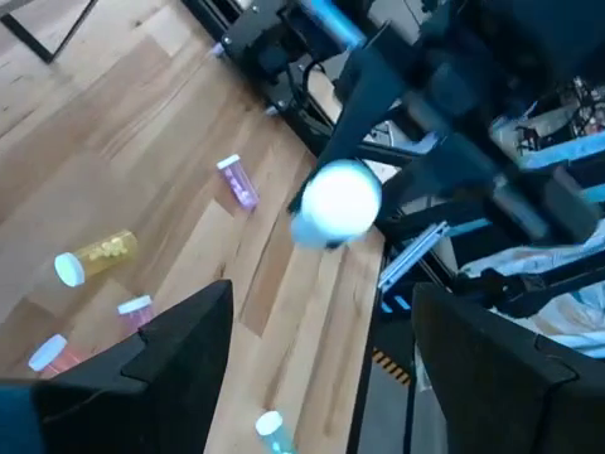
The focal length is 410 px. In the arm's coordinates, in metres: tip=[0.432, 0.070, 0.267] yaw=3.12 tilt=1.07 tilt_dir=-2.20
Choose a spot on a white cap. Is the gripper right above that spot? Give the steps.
White cap: at (68, 265)
Where the gripper would land: (23, 380)
Offset right in the image ≈ 0.004 m
Offset up in the image ≈ 0.082 m
Image right, in the arm's axes = (cos(yaw), sin(yaw)) = (cos(3.12), sin(3.12)) = (-1.000, 0.022)
Image up, in the arm's axes = (-sin(yaw), cos(yaw)) = (-0.022, -1.000)
Move = offset right × image right + offset up × image up = 0.004 × (-1.000, 0.022) + 0.082 × (-0.022, -1.000) = (-0.006, -0.082) m
New position = tip + move = (0.432, 0.070) + (-0.006, -0.082) = (0.426, -0.012) m
Distance to move = √((-0.006)² + (-0.082)²) = 0.082 m
Lined up (within 0.02 m)? 0.082 ≥ 0.02, so no
